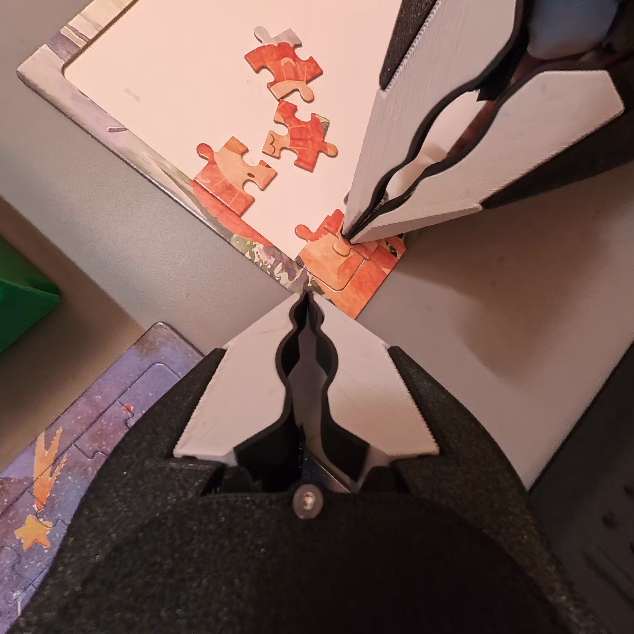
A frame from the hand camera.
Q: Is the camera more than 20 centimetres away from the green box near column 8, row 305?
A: No.
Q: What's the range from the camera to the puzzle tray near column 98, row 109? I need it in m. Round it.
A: 0.15 metres.
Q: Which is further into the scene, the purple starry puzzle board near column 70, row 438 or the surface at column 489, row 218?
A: The surface at column 489, row 218.
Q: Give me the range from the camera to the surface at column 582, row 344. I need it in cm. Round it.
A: 18 centimetres.
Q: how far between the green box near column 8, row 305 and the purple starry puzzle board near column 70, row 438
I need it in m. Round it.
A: 0.07 metres.
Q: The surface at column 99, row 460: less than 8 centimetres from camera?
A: No.
